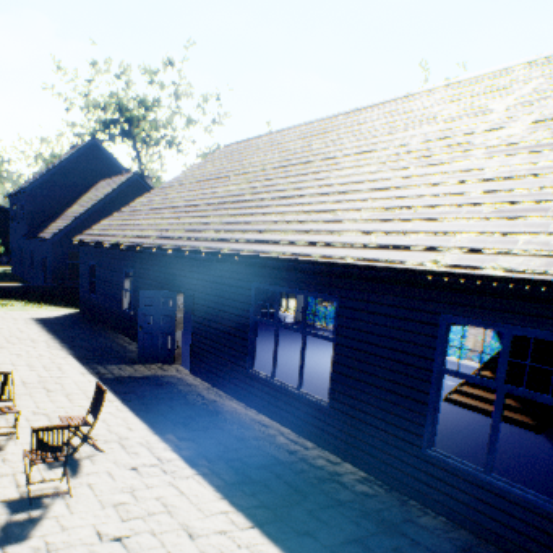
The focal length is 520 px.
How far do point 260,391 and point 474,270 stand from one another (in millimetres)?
5792

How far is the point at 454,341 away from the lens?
19305 millimetres

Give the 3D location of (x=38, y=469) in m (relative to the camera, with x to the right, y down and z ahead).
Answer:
(-3.77, 3.05, 7.48)

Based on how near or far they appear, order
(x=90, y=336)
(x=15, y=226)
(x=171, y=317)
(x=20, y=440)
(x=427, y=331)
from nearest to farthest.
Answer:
(x=427, y=331)
(x=20, y=440)
(x=171, y=317)
(x=90, y=336)
(x=15, y=226)

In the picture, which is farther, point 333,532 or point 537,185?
point 537,185

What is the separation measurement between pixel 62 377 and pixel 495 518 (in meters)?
10.4

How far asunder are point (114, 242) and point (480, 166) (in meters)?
13.8

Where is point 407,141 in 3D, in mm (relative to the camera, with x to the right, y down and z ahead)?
(2741, -2804, 12150)

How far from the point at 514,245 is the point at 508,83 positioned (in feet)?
20.7

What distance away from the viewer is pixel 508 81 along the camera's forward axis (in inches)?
475

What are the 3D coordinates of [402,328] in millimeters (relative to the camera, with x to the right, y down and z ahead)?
(1880, 841, 8166)

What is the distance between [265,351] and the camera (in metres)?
18.4

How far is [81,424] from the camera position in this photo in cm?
822

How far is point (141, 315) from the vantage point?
15.0 meters

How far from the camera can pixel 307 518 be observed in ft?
22.7

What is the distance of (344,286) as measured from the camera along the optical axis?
927 cm

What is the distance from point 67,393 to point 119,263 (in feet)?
29.1

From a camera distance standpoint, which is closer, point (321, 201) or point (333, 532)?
point (333, 532)

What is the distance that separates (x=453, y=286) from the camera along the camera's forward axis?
6990 mm

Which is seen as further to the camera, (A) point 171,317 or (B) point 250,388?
(A) point 171,317

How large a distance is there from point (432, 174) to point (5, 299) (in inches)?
966

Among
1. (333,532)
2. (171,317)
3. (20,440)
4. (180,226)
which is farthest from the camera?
(180,226)

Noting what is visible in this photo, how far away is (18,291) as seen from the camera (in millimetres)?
27654
